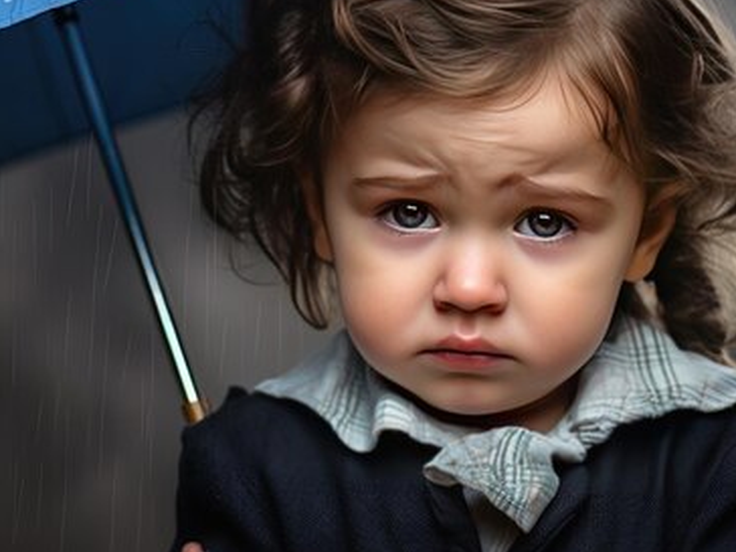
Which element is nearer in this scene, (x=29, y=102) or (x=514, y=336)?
(x=514, y=336)

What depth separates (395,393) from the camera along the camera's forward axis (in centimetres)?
244

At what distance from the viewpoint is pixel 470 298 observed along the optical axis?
224cm

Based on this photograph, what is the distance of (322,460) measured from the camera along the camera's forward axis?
244 centimetres

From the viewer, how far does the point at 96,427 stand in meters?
4.09

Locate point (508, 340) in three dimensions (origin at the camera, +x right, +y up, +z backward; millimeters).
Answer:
(157, -72, -2284)

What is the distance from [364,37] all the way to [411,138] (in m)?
0.14

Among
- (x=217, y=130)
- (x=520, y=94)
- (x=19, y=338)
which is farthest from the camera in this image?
(x=19, y=338)

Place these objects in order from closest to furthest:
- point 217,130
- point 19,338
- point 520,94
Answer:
point 520,94 → point 217,130 → point 19,338

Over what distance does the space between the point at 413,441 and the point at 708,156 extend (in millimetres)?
495

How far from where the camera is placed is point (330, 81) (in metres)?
2.38

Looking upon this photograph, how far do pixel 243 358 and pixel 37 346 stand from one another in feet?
1.39

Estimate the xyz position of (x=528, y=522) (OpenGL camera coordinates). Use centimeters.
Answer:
(18, -28, -232)

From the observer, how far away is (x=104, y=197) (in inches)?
164

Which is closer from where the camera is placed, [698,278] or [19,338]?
[698,278]

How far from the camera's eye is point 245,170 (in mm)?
2659

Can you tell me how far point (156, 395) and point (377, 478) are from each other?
1.74 meters

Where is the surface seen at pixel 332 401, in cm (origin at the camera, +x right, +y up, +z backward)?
(-4, -15, -246)

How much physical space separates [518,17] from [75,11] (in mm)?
791

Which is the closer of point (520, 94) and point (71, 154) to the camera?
point (520, 94)

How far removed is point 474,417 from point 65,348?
1.80 metres

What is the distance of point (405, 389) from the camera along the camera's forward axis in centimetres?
245

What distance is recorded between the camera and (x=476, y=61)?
2.28m
